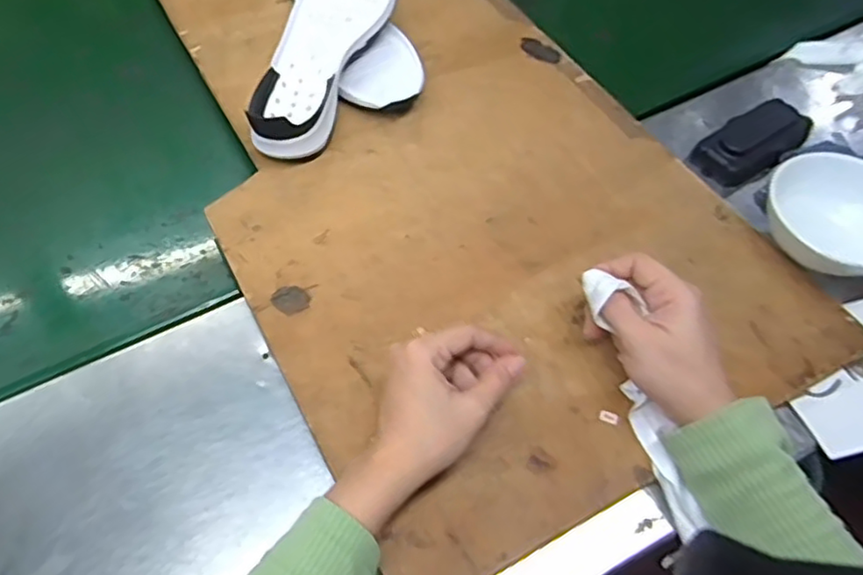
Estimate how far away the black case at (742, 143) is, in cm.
57.5
